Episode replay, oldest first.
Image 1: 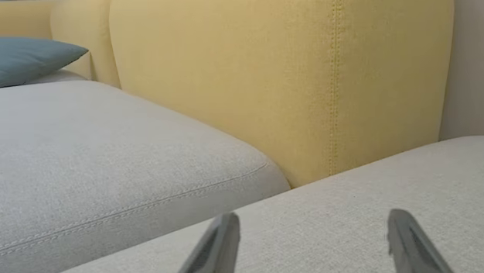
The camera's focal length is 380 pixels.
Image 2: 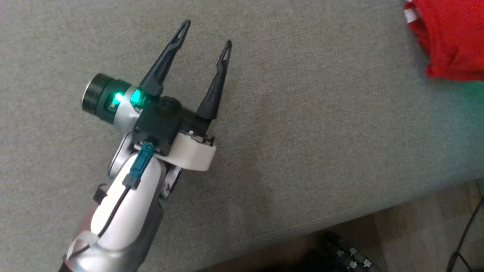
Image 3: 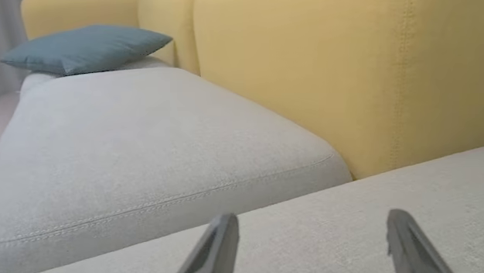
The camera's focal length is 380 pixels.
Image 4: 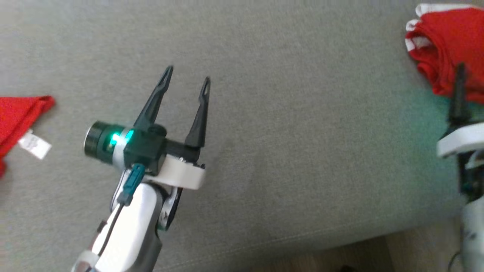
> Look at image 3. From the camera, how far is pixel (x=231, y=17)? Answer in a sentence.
The estimated depth of pixel (x=231, y=17) from the camera is 1141 millimeters.
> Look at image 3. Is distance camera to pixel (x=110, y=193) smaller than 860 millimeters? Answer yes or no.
yes
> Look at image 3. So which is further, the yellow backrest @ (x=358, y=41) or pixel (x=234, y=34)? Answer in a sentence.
Between the yellow backrest @ (x=358, y=41) and pixel (x=234, y=34), the more distant from the lens is pixel (x=234, y=34).
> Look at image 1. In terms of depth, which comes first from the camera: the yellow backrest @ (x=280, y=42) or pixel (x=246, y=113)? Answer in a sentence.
Checking the yellow backrest @ (x=280, y=42) against pixel (x=246, y=113), the one with less depth is the yellow backrest @ (x=280, y=42).
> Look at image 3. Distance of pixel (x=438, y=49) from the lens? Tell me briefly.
The z-distance from the camera to pixel (x=438, y=49) is 549 millimeters.
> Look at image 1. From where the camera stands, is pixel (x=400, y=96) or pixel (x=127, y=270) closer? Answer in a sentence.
Comparing pixel (x=400, y=96) with pixel (x=127, y=270), the nearer to the camera is pixel (x=127, y=270).
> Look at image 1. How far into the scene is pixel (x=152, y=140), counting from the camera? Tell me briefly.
The distance between the lens and pixel (x=152, y=140) is 623 millimeters.
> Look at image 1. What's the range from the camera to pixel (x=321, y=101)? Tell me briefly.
Pixel (x=321, y=101) sits 560 millimeters from the camera.
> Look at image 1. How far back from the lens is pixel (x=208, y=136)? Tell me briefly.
Measured from the camera, pixel (x=208, y=136) is 664 millimeters away.
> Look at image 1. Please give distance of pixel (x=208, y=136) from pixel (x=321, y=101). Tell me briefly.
The 3D distance between pixel (x=208, y=136) and pixel (x=321, y=101) comes to 207 millimeters.
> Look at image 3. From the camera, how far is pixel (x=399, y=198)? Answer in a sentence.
The estimated depth of pixel (x=399, y=198) from the camera is 366 millimeters.
